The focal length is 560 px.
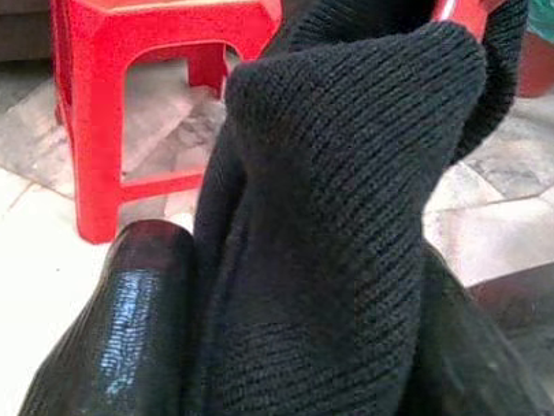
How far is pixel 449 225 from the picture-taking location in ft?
3.437

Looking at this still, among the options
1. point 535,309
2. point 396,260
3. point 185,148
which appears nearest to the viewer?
point 396,260

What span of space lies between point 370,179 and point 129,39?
65.3 cm

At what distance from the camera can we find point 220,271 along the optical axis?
0.073 m

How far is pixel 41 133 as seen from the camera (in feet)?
3.158

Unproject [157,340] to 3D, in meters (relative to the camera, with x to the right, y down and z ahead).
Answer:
(-0.013, 0.015, 0.061)

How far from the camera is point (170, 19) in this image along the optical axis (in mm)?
654

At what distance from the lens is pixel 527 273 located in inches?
11.59

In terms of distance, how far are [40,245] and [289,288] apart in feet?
2.889

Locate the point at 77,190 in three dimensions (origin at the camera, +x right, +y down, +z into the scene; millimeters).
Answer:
(-308, -26, 829)

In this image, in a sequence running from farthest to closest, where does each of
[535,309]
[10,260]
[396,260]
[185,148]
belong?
[185,148]
[10,260]
[535,309]
[396,260]

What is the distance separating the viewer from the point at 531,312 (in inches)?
10.65

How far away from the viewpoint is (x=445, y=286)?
0.220ft

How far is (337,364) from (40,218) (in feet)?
2.988

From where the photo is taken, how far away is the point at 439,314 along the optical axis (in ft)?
0.208

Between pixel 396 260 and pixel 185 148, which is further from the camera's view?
pixel 185 148

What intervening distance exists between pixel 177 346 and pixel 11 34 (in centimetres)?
100.6

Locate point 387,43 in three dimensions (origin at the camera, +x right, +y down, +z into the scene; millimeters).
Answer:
(12, -18, 62)

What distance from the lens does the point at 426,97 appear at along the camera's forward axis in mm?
60

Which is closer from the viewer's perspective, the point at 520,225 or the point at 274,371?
the point at 274,371

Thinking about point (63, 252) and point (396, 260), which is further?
point (63, 252)

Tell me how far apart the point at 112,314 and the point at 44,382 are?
0.010 m

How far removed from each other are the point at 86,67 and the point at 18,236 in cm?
33.5
